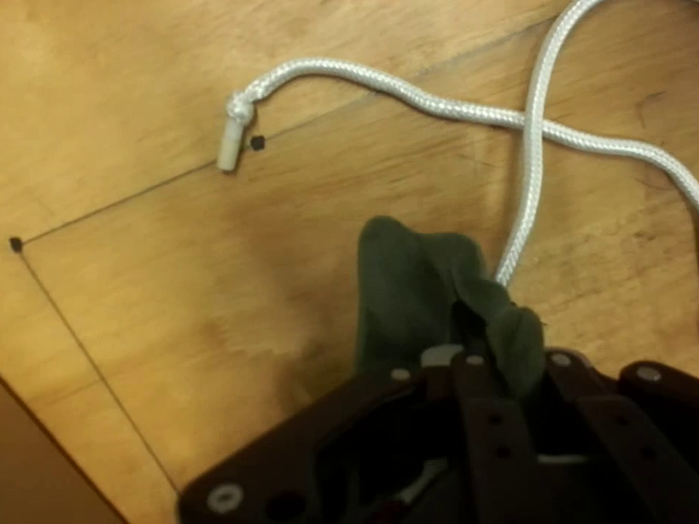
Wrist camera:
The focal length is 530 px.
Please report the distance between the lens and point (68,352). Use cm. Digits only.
22.8
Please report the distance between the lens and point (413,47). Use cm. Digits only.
19.0
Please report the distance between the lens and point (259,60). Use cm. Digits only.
19.4
